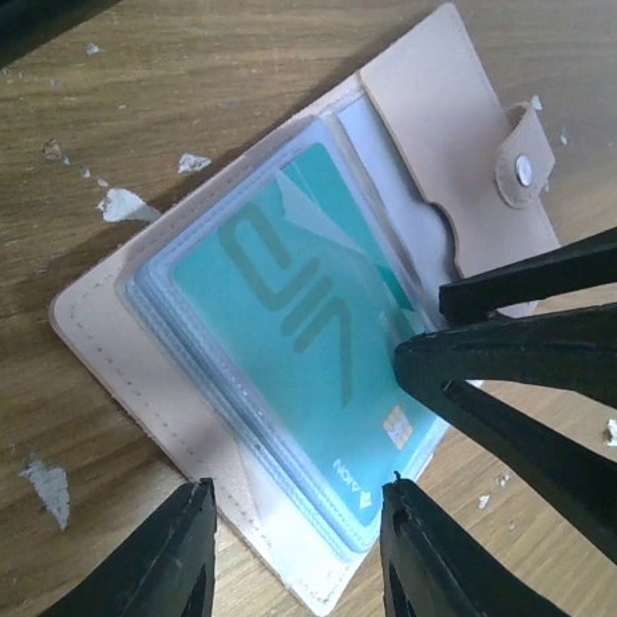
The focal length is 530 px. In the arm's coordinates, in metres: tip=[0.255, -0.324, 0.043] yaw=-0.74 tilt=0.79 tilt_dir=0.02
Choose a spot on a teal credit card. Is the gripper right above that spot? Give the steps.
Teal credit card: at (279, 300)
Spot straight below the gripper: (224, 486)
Error right in the image ≈ 0.010 m
Error up in the image ≈ 0.041 m
Image right, in the arm's axes = (cos(yaw), sin(yaw)) = (cos(-0.74), sin(-0.74)) = (0.738, -0.674)
Image up, in the arm's axes = (-sin(yaw), cos(yaw)) = (0.674, 0.738)
Move = error right * image right + error up * image up = 0.010 * (0.738, -0.674) + 0.041 * (0.674, 0.738) = (0.035, 0.024) m
Goal = tip + move = (0.255, -0.324) + (0.035, 0.024) = (0.290, -0.300) m
Distance to move = sqrt(0.035^2 + 0.024^2) = 0.042 m
Lined up (within 0.02 m)? 0.042 >= 0.02, so no
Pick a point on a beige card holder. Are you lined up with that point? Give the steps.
Beige card holder: at (478, 161)
Spot straight below the gripper: (224, 486)
Error right in the image ≈ 0.085 m
Error up in the image ≈ 0.090 m
Image right, in the arm's axes = (cos(yaw), sin(yaw)) = (cos(-0.74), sin(-0.74)) = (0.738, -0.674)
Image up, in the arm's axes = (-sin(yaw), cos(yaw)) = (0.674, 0.738)
Move = error right * image right + error up * image up = 0.085 * (0.738, -0.674) + 0.090 * (0.674, 0.738) = (0.123, 0.009) m
Goal = tip + move = (0.255, -0.324) + (0.123, 0.009) = (0.378, -0.315) m
Distance to move = sqrt(0.123^2 + 0.009^2) = 0.123 m
Lined up (within 0.02 m)? 0.123 >= 0.02, so no
